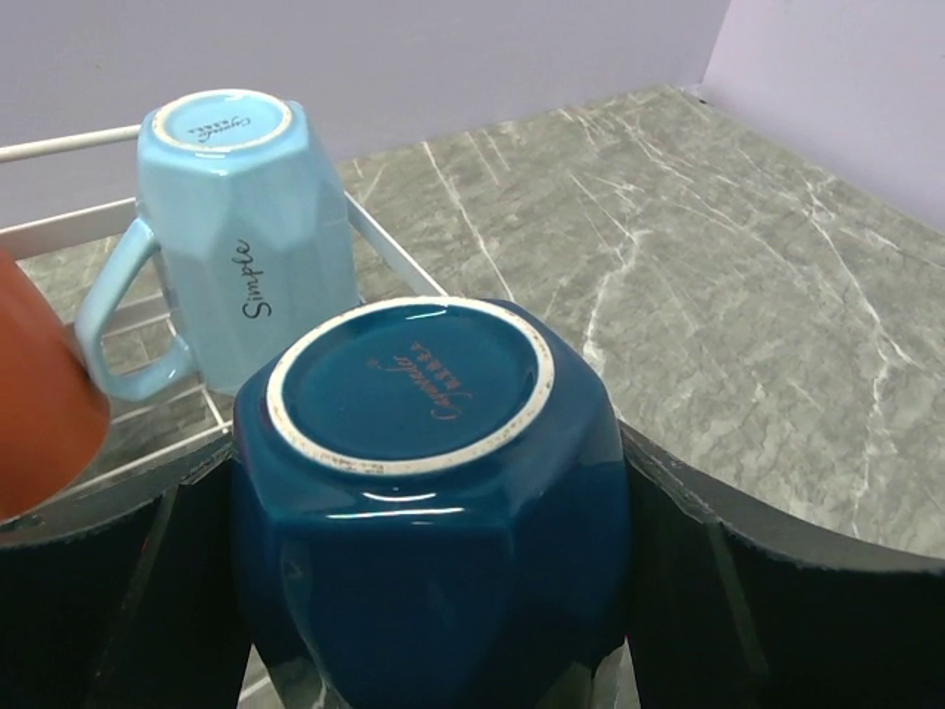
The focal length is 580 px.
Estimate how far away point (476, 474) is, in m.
0.09
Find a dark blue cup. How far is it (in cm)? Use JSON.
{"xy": [431, 498], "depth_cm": 8.3}
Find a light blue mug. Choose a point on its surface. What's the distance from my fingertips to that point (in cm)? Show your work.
Where the fingertips would meet: at (447, 427), depth ≈ 14.9 cm
Light blue mug: at (241, 222), depth ≈ 19.6 cm
Forward = object depth − fingertip depth = 19.6 − 14.9 = 4.7 cm
Right of the fingertips ≈ -7.2 cm
Down from the fingertips ≈ -6.4 cm
Total distance = √(forward² + right² + down²) = √(4.7² + (-7.2)² + (-6.4)²) = 10.7 cm
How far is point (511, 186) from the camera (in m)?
0.48
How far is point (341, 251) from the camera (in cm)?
23.4
